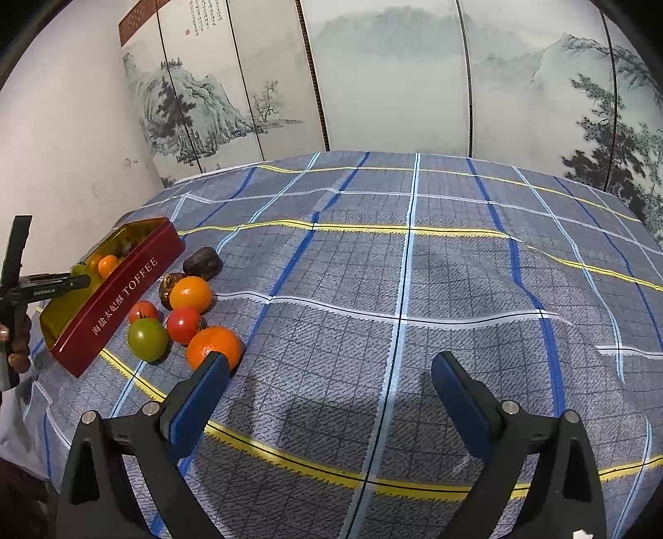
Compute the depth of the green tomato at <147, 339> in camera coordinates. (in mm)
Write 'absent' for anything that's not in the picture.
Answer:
Roughly 158 mm from the viewpoint.
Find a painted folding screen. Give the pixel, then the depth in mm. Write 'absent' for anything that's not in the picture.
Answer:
<372, 74>, 584 mm
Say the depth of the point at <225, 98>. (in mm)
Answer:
958 mm, roughly.
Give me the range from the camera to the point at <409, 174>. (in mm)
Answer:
Maybe 367 mm.
